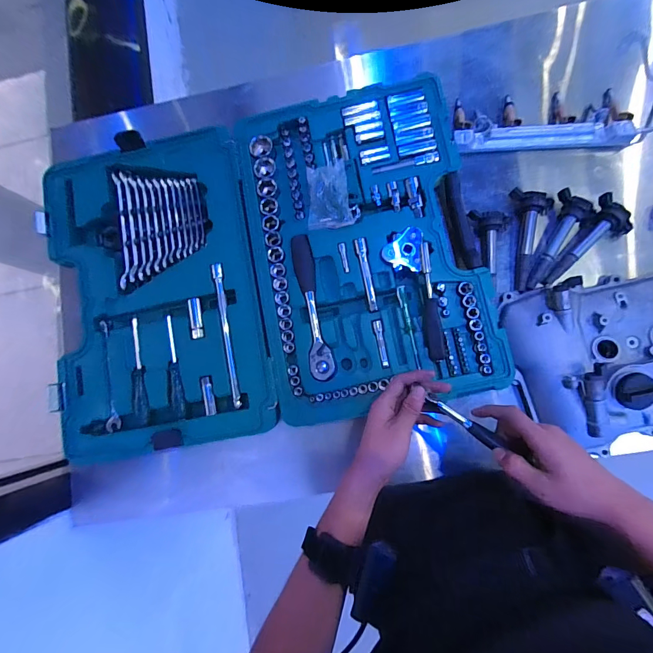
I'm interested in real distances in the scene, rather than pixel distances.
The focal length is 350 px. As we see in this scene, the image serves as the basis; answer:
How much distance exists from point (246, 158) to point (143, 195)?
208 millimetres

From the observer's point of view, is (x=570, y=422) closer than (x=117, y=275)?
Yes

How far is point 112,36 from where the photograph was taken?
1.164 metres

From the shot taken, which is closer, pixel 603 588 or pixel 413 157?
pixel 603 588

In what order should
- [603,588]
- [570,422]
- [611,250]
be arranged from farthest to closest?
[611,250] > [570,422] > [603,588]

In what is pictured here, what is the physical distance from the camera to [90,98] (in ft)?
3.650

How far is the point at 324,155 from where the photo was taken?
62.4cm

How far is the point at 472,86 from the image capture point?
2.126 ft

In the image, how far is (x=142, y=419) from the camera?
613 mm

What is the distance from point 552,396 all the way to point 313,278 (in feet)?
1.394

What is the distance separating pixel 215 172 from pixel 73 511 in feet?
2.248

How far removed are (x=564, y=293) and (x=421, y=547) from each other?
422 millimetres

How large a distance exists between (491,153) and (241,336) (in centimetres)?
55.0

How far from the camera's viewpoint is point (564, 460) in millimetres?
340

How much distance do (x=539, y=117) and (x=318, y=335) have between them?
553 millimetres

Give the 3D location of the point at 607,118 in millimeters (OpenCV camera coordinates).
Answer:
(485, -358, 602)

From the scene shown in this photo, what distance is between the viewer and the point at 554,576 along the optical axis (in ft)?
1.051

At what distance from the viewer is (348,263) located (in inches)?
23.23

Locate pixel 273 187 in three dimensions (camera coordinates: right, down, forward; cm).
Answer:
(-9.3, -24.7, 61.9)

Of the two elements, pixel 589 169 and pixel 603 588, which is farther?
pixel 589 169

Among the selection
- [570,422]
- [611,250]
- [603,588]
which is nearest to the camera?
[603,588]

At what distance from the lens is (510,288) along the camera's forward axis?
597 millimetres

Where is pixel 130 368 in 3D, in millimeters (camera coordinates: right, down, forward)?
(-346, 74, 616)
